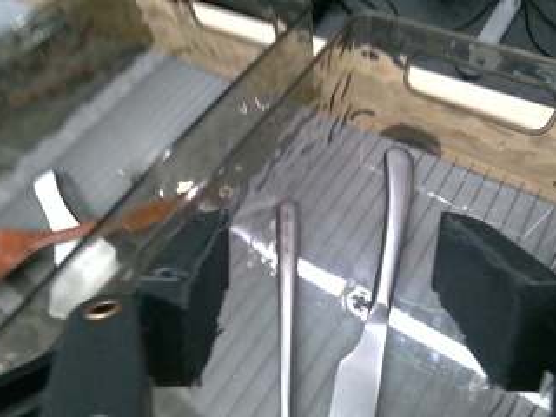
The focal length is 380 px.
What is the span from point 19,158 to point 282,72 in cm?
21.6

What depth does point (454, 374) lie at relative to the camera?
0.176m

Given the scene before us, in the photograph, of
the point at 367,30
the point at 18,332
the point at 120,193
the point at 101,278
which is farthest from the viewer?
the point at 120,193

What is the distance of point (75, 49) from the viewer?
0.979 feet

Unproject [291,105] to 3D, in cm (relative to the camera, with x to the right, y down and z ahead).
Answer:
(0.7, -5.5, 20.2)

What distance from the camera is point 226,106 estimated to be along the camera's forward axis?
0.648ft

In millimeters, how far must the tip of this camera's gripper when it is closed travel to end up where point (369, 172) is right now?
142

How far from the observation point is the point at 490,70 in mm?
191

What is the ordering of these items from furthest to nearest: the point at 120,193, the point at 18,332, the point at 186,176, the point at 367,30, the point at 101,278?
1. the point at 120,193
2. the point at 367,30
3. the point at 186,176
4. the point at 101,278
5. the point at 18,332

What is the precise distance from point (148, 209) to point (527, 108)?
0.672 ft

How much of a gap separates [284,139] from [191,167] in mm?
52

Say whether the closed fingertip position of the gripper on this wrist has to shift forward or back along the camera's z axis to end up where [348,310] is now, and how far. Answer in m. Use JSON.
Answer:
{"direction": "forward", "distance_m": 0.089}

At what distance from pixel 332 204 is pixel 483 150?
0.099 metres

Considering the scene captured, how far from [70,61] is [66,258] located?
209 millimetres

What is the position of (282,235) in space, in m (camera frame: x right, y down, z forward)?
(0.003, 0.016, 0.227)

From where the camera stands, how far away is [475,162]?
23.3 centimetres

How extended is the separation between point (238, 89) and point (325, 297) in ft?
0.396

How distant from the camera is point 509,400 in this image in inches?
6.53

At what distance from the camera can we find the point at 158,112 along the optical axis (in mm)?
305

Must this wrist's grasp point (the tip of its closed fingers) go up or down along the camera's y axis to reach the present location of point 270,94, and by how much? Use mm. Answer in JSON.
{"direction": "up", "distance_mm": 74}

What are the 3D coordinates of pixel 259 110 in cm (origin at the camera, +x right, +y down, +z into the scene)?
(-1.1, -5.8, 22.2)

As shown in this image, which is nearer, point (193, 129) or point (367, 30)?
point (193, 129)

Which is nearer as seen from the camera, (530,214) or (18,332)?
(18,332)

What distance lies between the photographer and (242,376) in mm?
192

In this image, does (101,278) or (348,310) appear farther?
(348,310)

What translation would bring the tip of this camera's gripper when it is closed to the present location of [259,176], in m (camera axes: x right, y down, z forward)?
(-0.024, -0.024, 0.094)

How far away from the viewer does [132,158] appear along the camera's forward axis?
0.283 m
